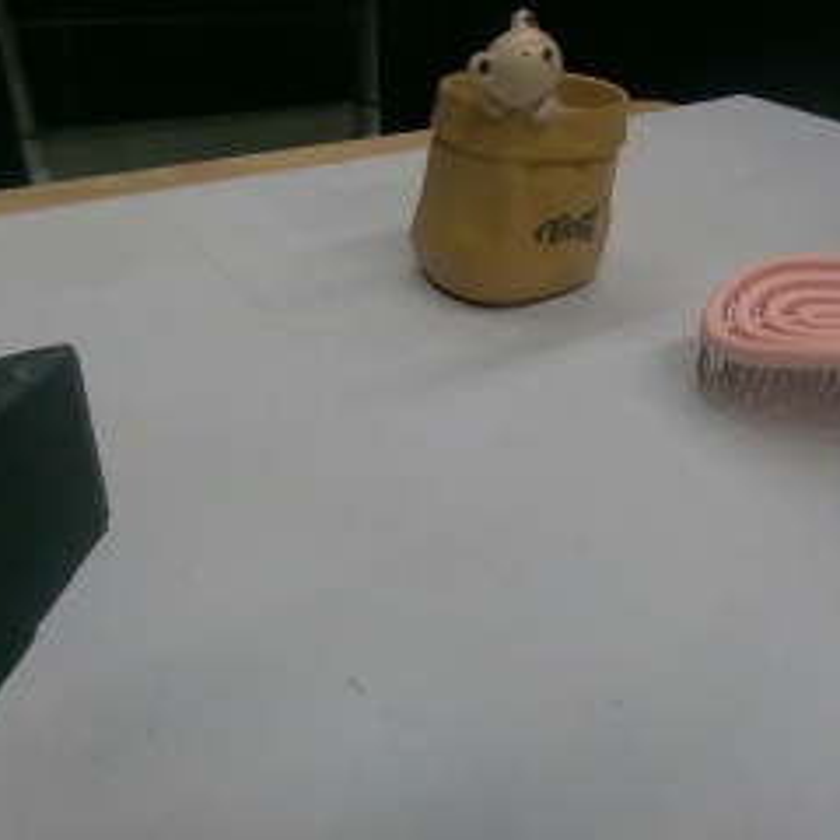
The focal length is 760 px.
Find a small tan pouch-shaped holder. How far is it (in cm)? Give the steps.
Location: (509, 225)
Edges: (424, 171), (610, 203)
Apparent size = sqrt((610 - 424)**2 + (203 - 171)**2) = 189 px
Physical size ~ 7.6 cm
Depth = focal length * physical size / apparent size = 760 * 7.6 / 189 = 30.6 cm
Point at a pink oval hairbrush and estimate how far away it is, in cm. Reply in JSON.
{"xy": [803, 323], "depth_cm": 25.3}
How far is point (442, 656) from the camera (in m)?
0.172
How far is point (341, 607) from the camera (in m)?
0.182
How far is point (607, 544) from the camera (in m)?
0.204
